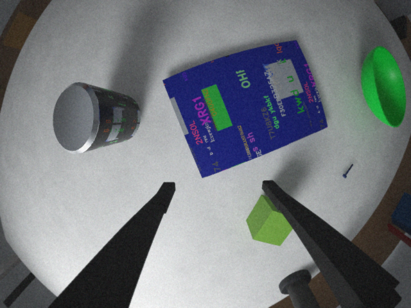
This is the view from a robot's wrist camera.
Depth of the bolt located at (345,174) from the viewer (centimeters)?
From the lens, the bolt located at (345,174) is about 23.5 centimeters away.
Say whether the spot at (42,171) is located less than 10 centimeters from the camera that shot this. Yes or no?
no
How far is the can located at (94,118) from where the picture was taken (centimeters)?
The camera's distance to the can located at (94,118) comes out to 12.3 centimeters.
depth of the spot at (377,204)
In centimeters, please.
Along the camera's viewing axis, the spot at (377,204) is 25.8 centimeters out.
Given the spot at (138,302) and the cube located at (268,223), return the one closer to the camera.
When the spot at (138,302) and the cube located at (268,223) are compared by distance to the camera, the closer is the cube located at (268,223).
